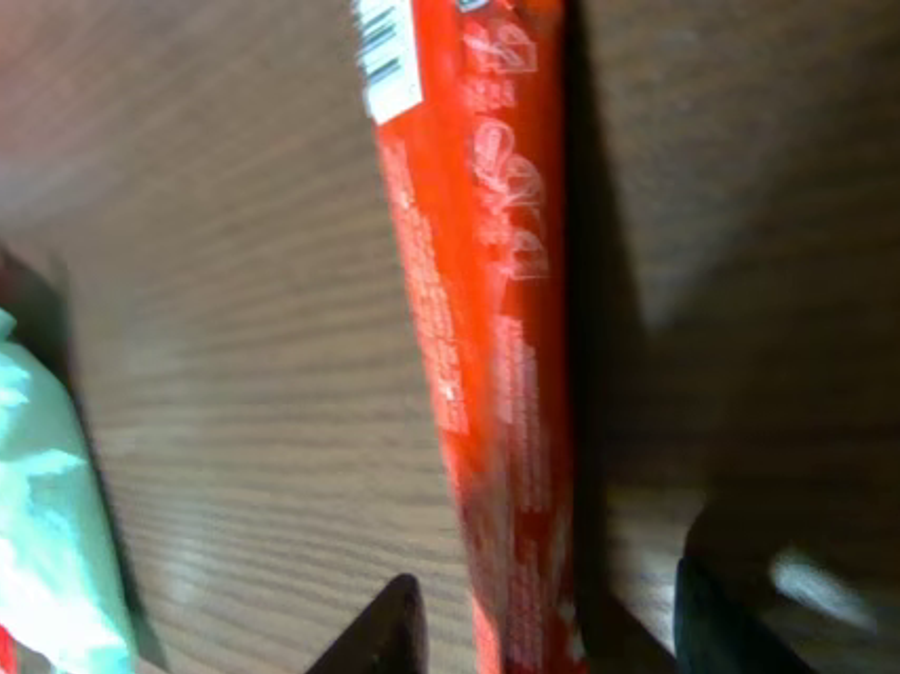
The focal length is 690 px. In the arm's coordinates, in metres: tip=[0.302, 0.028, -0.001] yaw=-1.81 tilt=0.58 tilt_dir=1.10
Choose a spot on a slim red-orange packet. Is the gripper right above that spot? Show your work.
Slim red-orange packet: at (462, 55)
Spot straight below the gripper: (532, 627)
Gap right in the picture ≈ -0.008 m
Gap up in the picture ≈ 0.072 m
Picture right, in the arm's axes = (cos(yaw), sin(yaw)) = (cos(-1.81), sin(-1.81)) = (-0.237, -0.972)
Picture up, in the arm's axes = (-sin(yaw), cos(yaw)) = (0.972, -0.237)
Move = gap right × picture right + gap up × picture up = -0.008 × (-0.237, -0.972) + 0.072 × (0.972, -0.237) = (0.072, -0.009) m
New position = tip + move = (0.302, 0.028) + (0.072, -0.009) = (0.374, 0.019) m
Distance to move = √(0.072² + (-0.009)²) = 0.073 m
Lined up (within 0.02 m)? 0.073 ≥ 0.02, so no
